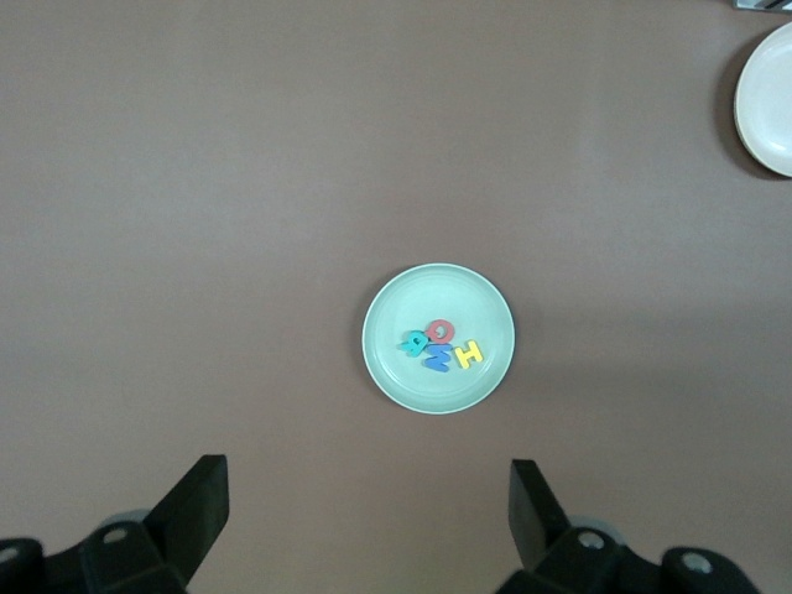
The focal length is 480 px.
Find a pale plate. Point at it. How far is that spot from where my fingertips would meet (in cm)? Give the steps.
Where the fingertips would meet: pixel (369, 483), depth: about 16.4 cm
Pale plate: pixel (767, 99), depth: about 62.3 cm
Forward = object depth - fingertip depth = 62.3 - 16.4 = 45.9 cm
Right of the fingertips: about 49.2 cm
Down from the fingertips: about -32.8 cm
Total distance = sqrt(forward^2 + right^2 + down^2) = sqrt(45.9^2 + 49.2^2 + (-32.8)^2) = 74.9 cm
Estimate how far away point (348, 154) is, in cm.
61.9
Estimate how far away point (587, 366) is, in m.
0.66
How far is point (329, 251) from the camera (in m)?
0.63
